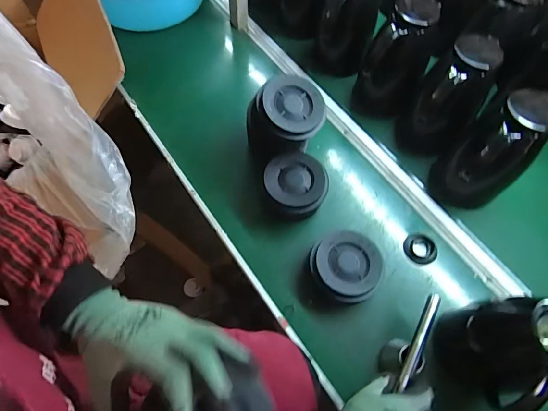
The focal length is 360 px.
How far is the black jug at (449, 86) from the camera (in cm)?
67.2
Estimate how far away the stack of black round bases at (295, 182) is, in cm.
68.8
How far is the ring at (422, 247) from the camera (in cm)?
65.7
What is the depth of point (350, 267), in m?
0.601
